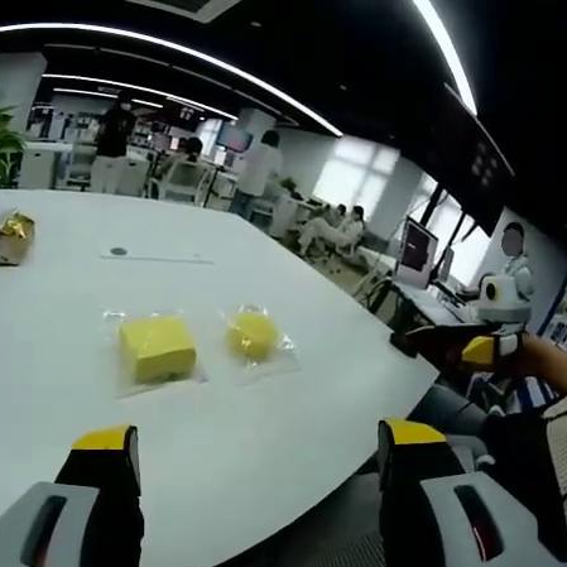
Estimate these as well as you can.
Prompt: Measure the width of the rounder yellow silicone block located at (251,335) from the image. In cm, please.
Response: 8.1

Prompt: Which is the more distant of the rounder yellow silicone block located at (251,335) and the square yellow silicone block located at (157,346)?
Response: rounder yellow silicone block

